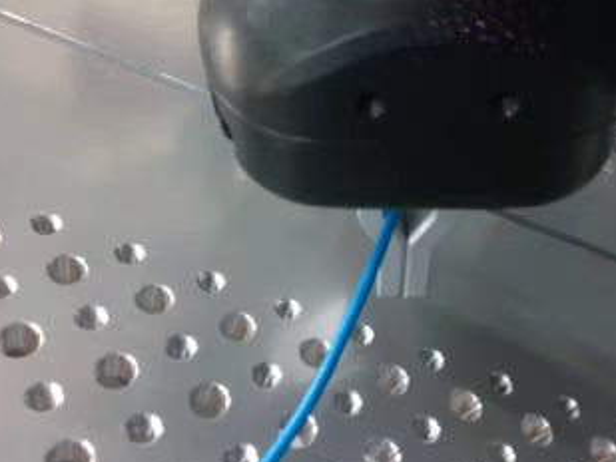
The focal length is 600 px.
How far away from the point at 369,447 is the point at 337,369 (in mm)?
20

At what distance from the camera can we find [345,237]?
175 mm

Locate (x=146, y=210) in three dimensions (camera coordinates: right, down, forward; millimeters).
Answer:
(-42, -5, 161)

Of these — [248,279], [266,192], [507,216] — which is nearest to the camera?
[248,279]

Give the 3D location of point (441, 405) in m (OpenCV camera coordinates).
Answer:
(0.033, 0.043, 0.146)

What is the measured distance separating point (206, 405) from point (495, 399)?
73 mm

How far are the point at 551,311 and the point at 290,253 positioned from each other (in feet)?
0.271

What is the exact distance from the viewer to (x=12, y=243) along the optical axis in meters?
0.144

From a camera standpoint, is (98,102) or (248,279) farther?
(98,102)

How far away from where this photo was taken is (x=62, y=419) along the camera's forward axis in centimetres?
12.0

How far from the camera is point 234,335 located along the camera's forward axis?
14.4cm

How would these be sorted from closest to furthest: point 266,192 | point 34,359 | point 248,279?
1. point 34,359
2. point 248,279
3. point 266,192

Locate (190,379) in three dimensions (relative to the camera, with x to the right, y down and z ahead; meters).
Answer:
(-0.025, 0.032, 0.133)

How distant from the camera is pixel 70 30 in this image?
0.661 ft

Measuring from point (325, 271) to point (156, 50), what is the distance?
99mm

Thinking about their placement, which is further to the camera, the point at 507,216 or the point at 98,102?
the point at 507,216

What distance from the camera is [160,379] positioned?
5.17 inches

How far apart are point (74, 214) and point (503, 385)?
117 mm

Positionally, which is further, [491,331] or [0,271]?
[491,331]

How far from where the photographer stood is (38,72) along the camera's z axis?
18.4 centimetres

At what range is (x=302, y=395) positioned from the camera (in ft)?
0.451

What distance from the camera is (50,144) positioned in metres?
0.167
